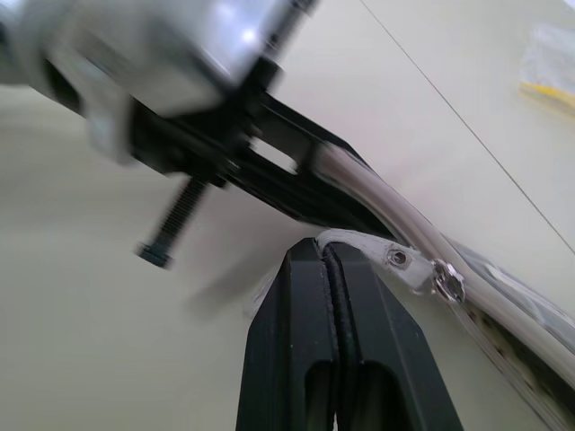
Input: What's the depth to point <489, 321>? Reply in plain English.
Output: I'd estimate 0.097 m.
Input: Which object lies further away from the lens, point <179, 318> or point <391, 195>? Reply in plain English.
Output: Point <179, 318> is the farther one.
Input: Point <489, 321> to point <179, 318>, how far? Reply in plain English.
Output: ~0.121 m
